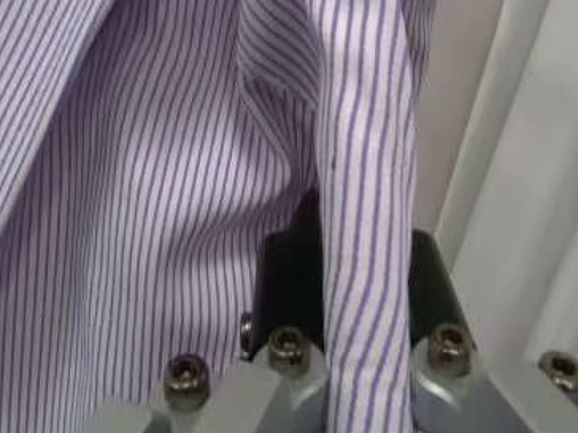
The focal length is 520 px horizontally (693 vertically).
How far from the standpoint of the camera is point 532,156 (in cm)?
52.3

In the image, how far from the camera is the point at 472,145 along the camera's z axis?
584 mm

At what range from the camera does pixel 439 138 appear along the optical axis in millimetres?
595

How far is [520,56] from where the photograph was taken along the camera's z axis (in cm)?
53.9

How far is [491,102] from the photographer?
565 mm
